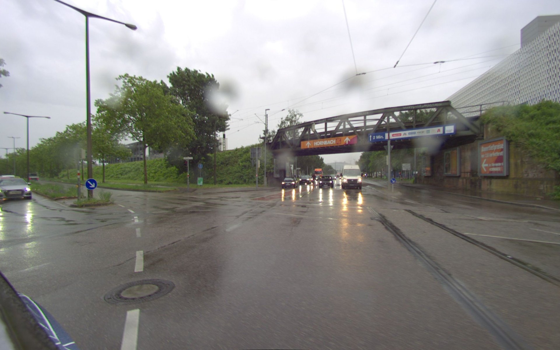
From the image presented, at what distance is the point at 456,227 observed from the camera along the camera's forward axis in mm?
8308

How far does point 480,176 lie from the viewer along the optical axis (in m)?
24.7

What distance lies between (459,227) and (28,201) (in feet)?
81.5

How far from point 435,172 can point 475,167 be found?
10614mm

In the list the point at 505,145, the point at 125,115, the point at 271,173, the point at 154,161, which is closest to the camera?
the point at 505,145

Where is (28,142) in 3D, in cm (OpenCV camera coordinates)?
(-3601, -446, 4243)

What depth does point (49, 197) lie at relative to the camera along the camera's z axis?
66.7 feet

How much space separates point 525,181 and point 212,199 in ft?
69.1

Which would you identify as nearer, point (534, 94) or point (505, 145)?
point (505, 145)

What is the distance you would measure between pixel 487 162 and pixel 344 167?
41.9 ft

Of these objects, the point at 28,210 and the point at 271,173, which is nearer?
the point at 28,210

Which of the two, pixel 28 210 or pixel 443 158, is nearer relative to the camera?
pixel 28 210

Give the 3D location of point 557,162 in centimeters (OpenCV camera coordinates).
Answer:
(1648, -68, 1703)

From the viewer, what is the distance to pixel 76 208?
14590mm

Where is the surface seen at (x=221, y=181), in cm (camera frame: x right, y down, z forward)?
(-759, 103, 4090)

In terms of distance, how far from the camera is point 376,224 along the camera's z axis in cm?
898

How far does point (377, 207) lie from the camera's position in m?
14.0

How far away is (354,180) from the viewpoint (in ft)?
97.4

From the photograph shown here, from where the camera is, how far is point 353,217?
10555mm

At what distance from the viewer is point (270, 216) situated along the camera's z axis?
11.0m

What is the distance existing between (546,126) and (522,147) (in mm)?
2309

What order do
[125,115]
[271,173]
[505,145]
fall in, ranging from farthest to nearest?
[271,173] > [125,115] > [505,145]

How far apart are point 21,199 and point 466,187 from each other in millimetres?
36265
